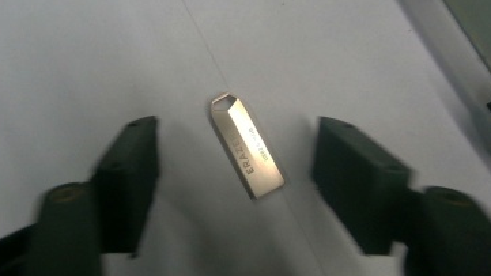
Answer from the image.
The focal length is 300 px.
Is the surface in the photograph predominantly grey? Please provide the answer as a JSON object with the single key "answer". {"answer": "yes"}
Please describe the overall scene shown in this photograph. A small metallic object with printed lettering rests on a smooth, pale grey surface. Two dark, blurred gripper fingers extend into view from the lower left and lower right, on either side of the object. A thin line runs across the surface, and a raised edge is visible at the upper right.
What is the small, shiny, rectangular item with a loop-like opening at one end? It appears to be a small metal USB flash drive.
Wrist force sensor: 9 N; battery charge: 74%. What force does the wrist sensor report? The wrist sensor reports a force of 9 N.
gripper aperture needed for the little metal stick at pixel <246, 147> (centimeters)? 1.2 centimetres
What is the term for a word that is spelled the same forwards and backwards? A palindrome
